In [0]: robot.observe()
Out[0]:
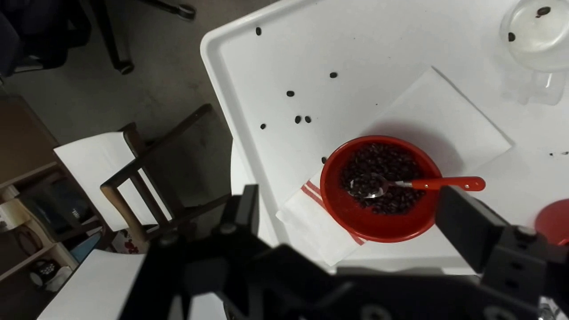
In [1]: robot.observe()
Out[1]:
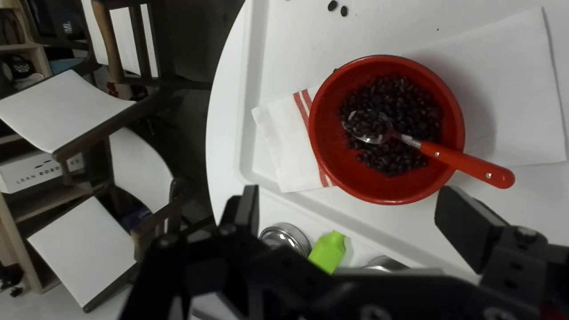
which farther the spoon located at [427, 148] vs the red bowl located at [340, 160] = red bowl
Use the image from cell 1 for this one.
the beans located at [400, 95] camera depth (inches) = 14.1
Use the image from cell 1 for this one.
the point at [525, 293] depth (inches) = 3.2
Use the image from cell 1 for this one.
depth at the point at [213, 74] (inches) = 58.5
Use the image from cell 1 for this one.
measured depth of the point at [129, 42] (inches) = 37.1
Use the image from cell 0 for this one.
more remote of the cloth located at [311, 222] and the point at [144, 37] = point at [144, 37]
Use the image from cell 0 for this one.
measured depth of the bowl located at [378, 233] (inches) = 18.7
